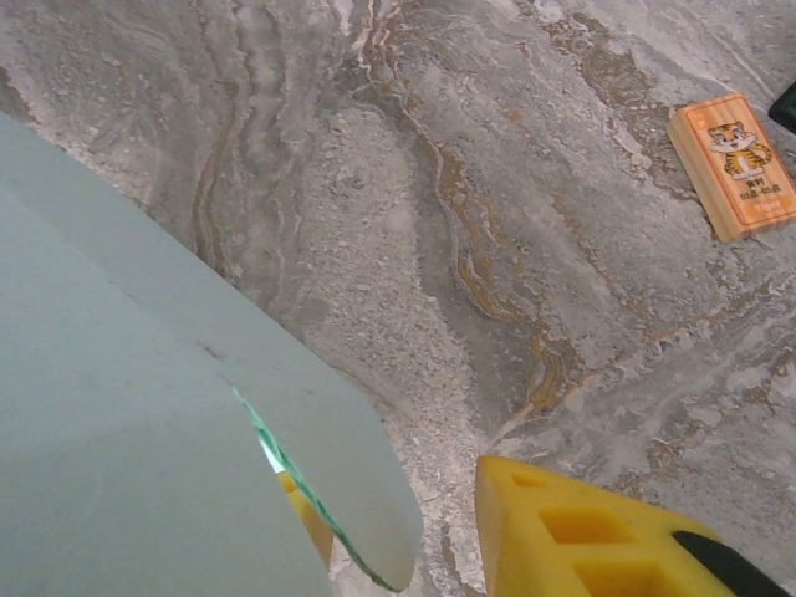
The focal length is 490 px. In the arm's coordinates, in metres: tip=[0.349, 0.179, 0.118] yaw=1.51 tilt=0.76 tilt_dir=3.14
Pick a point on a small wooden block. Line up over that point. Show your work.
Small wooden block: at (744, 187)
Where the gripper would land: (418, 471)
Gap right in the image: about 0.136 m
Gap up in the image: about 0.107 m
Image right, in the arm's axes = (cos(yaw), sin(yaw)) = (cos(1.51), sin(1.51)) = (0.061, 0.998)
Image up, in the arm's axes = (-sin(yaw), cos(yaw)) = (-0.998, 0.061)
Move = gap right * image right + gap up * image up = 0.136 * (0.061, 0.998) + 0.107 * (-0.998, 0.061) = (-0.098, 0.142) m
Goal = tip + move = (0.349, 0.179) + (-0.098, 0.142) = (0.251, 0.321) m
Distance to move = sqrt((-0.098)^2 + 0.142^2) = 0.173 m
Lined up before moving (within 0.02 m)? 0.173 >= 0.02, so no
